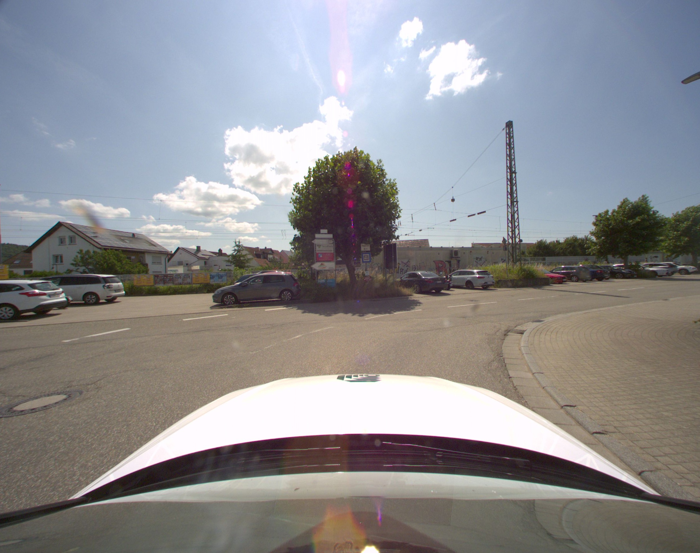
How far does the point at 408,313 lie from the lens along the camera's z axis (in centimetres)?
962

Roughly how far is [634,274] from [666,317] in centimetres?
2655

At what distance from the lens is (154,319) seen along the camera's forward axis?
9.66 metres

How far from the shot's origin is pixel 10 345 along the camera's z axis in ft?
21.5

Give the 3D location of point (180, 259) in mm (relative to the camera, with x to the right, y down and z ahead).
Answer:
(-40467, -3481, 60750)

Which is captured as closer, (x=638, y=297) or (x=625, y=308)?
(x=625, y=308)

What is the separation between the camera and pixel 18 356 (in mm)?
5539

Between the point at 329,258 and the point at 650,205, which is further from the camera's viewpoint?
the point at 650,205

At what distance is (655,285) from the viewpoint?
60.9 ft

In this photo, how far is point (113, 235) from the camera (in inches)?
1718

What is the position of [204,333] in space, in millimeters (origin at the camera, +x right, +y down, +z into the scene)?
(-4126, 1581, 7207)

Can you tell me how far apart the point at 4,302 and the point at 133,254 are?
4229 cm

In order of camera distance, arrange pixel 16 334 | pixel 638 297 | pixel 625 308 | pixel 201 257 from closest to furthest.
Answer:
pixel 16 334, pixel 625 308, pixel 638 297, pixel 201 257

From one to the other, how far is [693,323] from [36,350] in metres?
15.8

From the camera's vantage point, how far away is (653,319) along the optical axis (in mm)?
7381

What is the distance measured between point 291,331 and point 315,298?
623cm

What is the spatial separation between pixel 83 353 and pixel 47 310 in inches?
379

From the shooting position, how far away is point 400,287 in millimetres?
15526

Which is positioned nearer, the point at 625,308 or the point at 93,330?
the point at 93,330

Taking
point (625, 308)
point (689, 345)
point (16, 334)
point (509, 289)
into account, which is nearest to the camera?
point (689, 345)

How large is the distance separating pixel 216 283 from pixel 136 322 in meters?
12.8

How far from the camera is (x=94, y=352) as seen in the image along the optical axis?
5695 mm

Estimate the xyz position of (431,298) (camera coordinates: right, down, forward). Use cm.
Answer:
(409, 125, 1395)
